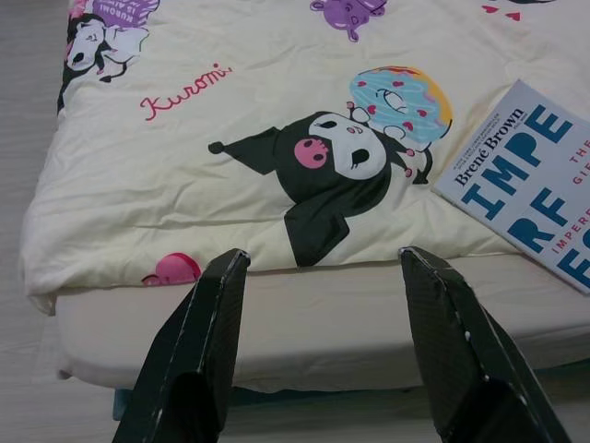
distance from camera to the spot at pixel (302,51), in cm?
52.4 cm
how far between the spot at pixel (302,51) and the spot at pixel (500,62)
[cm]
26.1 cm
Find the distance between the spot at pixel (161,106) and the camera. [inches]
18.9 in
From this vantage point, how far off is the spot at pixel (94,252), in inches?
16.3 in
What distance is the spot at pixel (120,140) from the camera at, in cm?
46.1 cm
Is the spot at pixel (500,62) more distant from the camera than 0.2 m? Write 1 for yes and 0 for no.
1
